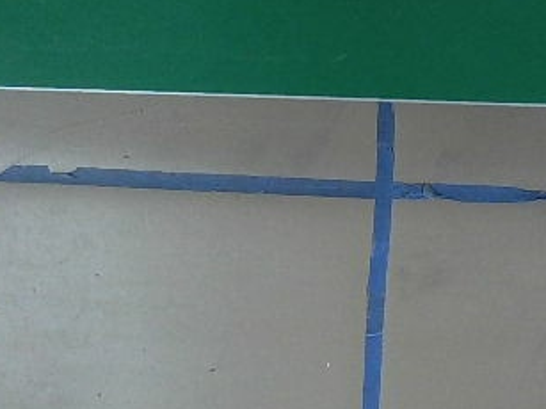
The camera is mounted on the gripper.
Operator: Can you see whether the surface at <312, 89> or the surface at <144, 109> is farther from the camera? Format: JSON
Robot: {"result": "surface at <144, 109>"}
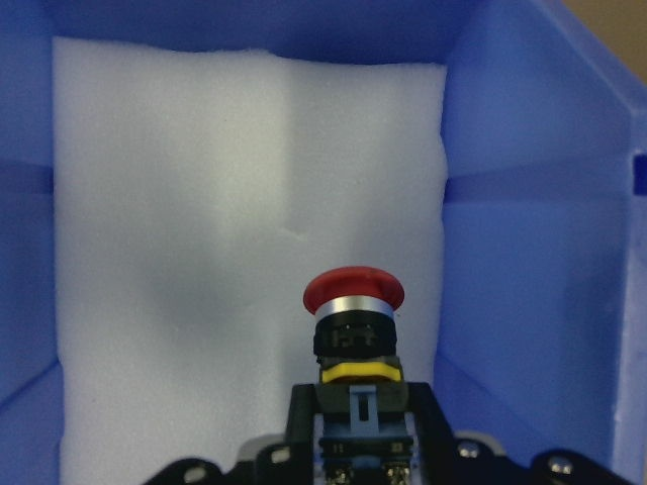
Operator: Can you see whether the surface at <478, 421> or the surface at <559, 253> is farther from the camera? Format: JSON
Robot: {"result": "surface at <478, 421>"}
